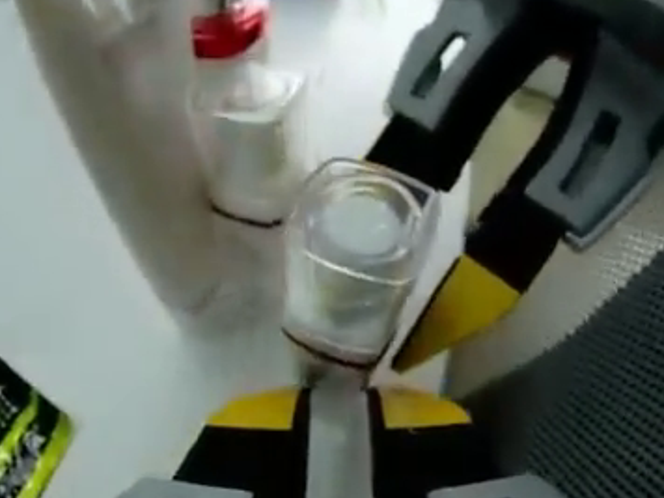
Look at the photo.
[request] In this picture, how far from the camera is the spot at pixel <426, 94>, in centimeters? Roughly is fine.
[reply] Seen from the camera, the spot at pixel <426, 94> lies at a depth of 11 cm.
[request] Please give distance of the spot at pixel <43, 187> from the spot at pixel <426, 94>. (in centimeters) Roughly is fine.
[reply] Measured in 3D, the distance from the spot at pixel <43, 187> to the spot at pixel <426, 94> is 27 cm.
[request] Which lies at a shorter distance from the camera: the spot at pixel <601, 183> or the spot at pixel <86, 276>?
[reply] When the spot at pixel <601, 183> and the spot at pixel <86, 276> are compared by distance to the camera, the closer is the spot at pixel <601, 183>.
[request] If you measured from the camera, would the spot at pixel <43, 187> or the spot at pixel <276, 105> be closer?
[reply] In the comparison between the spot at pixel <43, 187> and the spot at pixel <276, 105>, the closer to the camera is the spot at pixel <276, 105>.
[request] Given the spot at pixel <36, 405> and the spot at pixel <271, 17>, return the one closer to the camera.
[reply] Comparing the spot at pixel <36, 405> and the spot at pixel <271, 17>, the smaller distance from the camera belongs to the spot at pixel <36, 405>.
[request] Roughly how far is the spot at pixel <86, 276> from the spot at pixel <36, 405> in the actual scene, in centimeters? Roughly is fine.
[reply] A string stretched from the spot at pixel <86, 276> to the spot at pixel <36, 405> would measure 8 cm.
